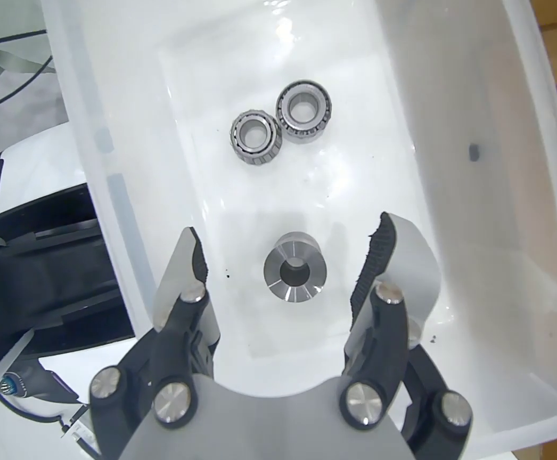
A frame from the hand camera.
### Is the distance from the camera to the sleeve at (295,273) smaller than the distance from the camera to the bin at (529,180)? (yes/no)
No.

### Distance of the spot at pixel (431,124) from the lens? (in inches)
6.4 inches.

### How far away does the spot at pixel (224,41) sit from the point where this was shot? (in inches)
7.4 inches.

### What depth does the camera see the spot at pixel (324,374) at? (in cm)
20.7 centimetres.

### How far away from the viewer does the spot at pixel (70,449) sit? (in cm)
82.7 centimetres.

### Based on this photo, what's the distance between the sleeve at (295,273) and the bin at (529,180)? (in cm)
11.9 centimetres.

